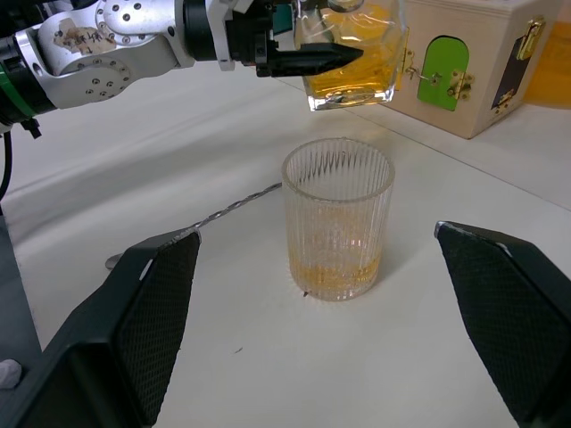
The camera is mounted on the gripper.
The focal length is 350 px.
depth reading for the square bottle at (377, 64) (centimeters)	30
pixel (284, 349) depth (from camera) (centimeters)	22
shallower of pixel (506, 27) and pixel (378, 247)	pixel (378, 247)
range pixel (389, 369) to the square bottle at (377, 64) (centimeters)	24
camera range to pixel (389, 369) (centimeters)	21
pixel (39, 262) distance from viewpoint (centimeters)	29
